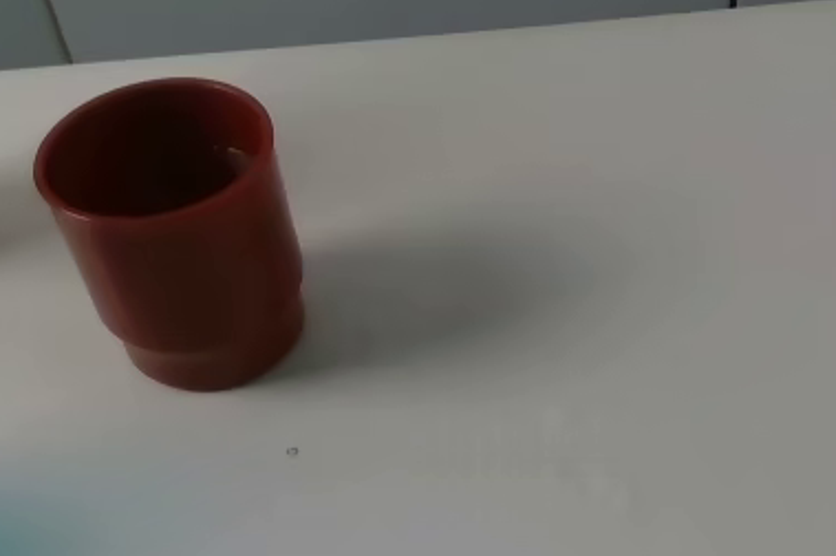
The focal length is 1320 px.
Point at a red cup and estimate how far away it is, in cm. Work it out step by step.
Position in the image: (159, 182)
Opposite edges: (122, 88), (260, 374)
Apparent size = √((260 - 122)² + (374 - 88)²) = 318 px
Real size ≈ 11.3 cm
Depth = focal length × real size / apparent size = 1320 × 11.3 / 318 = 46.9 cm
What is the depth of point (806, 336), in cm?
51.0
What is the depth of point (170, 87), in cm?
48.5
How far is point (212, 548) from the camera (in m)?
0.458
